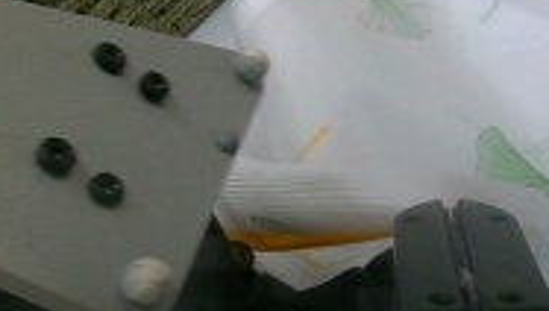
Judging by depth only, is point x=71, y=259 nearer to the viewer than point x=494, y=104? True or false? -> True
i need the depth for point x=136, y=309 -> Around 3.2 in.
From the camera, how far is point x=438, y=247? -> About 3.7 in.
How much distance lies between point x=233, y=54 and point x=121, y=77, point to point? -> Roughly 0.9 in.
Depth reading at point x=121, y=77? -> Its depth is about 3.7 in.
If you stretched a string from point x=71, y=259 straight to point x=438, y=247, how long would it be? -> 2.0 in or so.
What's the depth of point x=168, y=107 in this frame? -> Estimated at 3.9 in.
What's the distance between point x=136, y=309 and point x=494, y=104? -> That's roughly 8.0 in.
